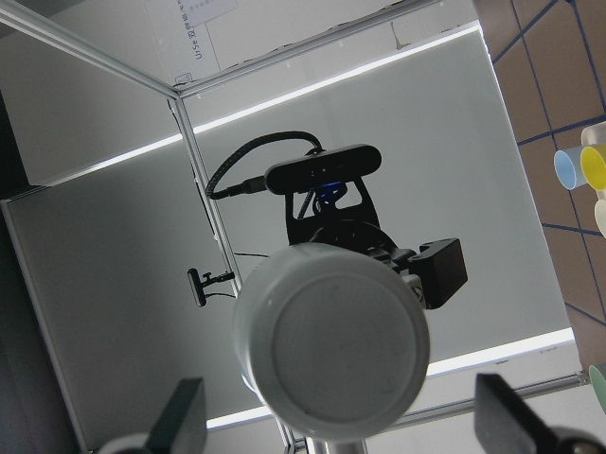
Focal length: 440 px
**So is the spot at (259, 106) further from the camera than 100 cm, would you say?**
yes

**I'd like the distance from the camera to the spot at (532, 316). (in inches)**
The depth is 83.7 in.

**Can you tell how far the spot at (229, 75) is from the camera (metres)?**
Around 1.314 m.

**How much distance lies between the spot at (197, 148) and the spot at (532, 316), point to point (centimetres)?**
Around 176.8 cm, point to point.

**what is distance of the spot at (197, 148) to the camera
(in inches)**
Depth: 52.5 in.

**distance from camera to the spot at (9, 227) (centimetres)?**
Depth: 265.7 cm.

